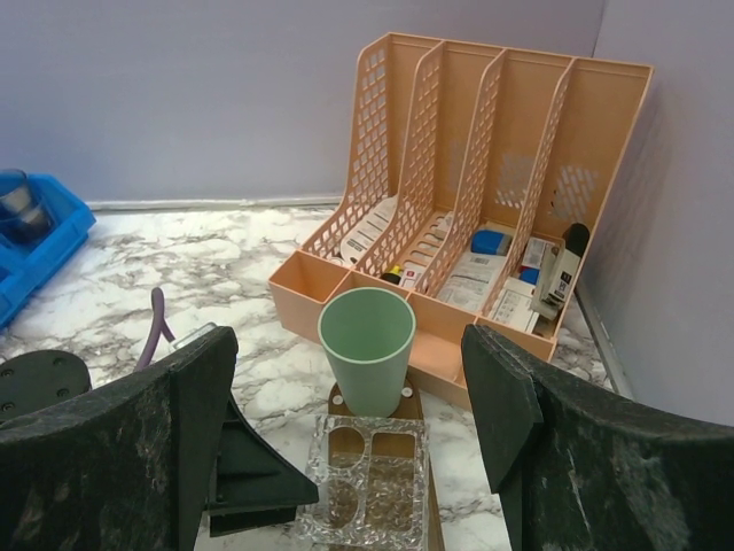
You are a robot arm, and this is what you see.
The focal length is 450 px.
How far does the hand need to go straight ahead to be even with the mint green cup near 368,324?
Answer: roughly 0.174 m
